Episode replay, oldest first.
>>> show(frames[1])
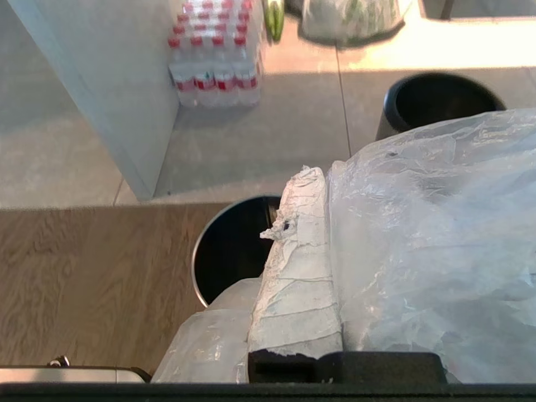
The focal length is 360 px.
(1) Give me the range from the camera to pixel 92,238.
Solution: 35 in
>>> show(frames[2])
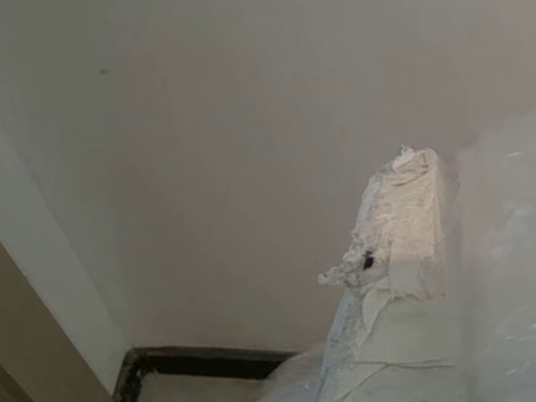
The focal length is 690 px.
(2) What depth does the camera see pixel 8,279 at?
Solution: 24 in
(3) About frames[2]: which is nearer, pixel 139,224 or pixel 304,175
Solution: pixel 304,175
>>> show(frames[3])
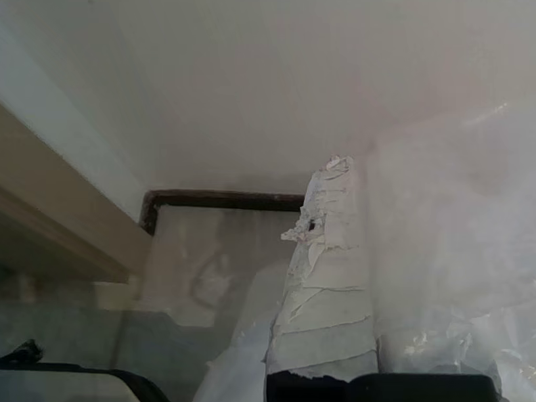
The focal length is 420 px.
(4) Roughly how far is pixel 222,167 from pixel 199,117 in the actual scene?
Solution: 5 in
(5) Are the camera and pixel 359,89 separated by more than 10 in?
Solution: yes
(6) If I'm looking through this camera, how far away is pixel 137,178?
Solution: 29 in
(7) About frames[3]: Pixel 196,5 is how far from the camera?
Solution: 16 in
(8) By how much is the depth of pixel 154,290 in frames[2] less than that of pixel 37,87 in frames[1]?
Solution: 21 in
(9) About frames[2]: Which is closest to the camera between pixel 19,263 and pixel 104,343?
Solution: pixel 19,263
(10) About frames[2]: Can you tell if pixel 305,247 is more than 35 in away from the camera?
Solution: no
